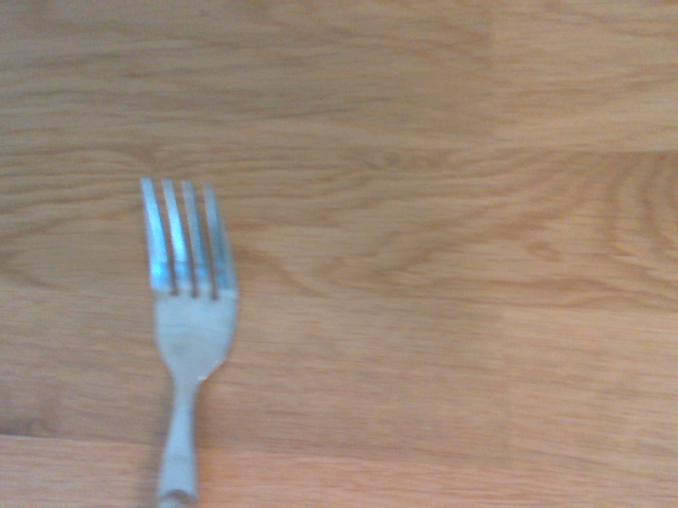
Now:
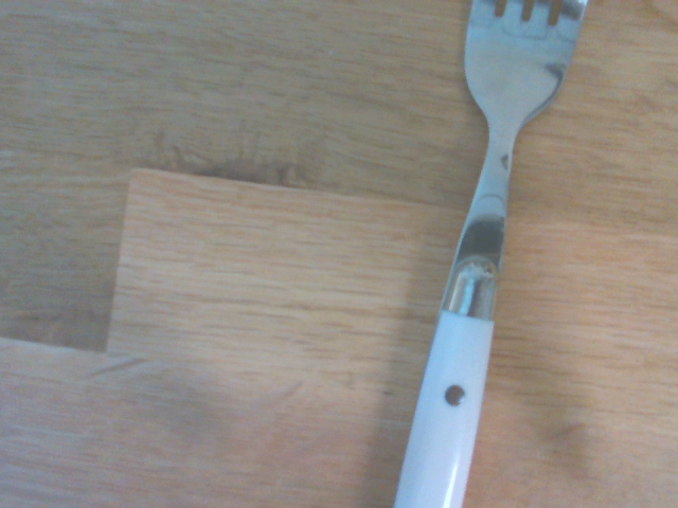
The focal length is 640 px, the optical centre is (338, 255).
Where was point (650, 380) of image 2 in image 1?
out of view
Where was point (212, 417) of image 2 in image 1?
out of view
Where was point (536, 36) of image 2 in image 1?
[205, 309]
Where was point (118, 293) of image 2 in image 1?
out of view
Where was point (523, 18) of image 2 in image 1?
[193, 296]
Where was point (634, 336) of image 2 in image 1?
out of view
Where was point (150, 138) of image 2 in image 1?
out of view
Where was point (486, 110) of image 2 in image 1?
[170, 367]
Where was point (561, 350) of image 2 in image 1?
out of view
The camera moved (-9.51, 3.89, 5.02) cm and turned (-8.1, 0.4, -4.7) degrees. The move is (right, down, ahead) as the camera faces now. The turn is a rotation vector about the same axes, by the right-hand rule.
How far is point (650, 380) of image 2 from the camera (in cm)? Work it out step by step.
In image 1: out of view, so can't triangulate
Depth ≈ 16.3 cm
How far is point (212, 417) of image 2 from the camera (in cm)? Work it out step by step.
In image 1: out of view, so can't triangulate
Depth ≈ 17.1 cm
